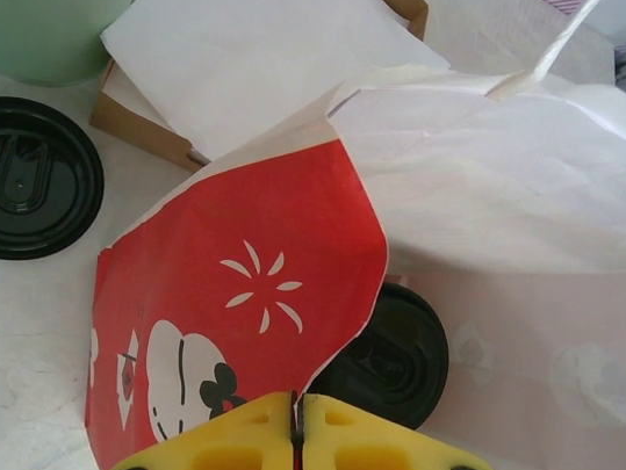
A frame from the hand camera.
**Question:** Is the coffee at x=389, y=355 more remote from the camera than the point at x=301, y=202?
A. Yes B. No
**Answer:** A.

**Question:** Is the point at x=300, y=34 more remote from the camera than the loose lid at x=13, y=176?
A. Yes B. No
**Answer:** A.

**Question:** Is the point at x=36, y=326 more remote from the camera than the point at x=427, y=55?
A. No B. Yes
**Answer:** A.

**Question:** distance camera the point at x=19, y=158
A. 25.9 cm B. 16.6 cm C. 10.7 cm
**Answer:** A.

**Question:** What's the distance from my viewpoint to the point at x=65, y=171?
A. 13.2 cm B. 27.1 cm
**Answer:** B.

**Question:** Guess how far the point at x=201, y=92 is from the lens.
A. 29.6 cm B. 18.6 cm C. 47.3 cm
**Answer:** A.

